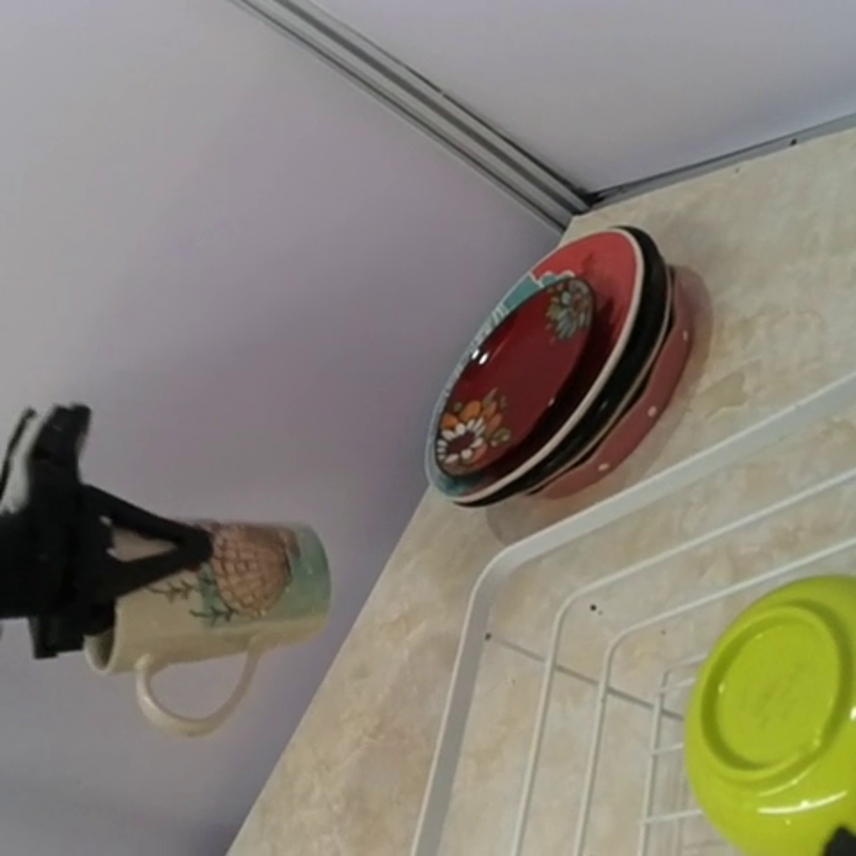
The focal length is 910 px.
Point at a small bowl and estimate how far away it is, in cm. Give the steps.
Position in the image: (512, 378)
Endpoints: (444, 471), (582, 282)
Apparent size = √((582 − 444)² + (471 − 282)²) = 234 px
Physical size ≈ 15.8 cm
Depth = focal length × physical size ÷ apparent size = 910 × 15.8 ÷ 234 = 61.4 cm
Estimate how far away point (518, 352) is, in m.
0.645
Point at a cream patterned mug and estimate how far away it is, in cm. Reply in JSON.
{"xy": [259, 598], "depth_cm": 52.1}
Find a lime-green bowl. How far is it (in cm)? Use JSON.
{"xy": [830, 723], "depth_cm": 24.1}
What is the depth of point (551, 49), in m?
0.668
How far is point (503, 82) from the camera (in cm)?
75.1
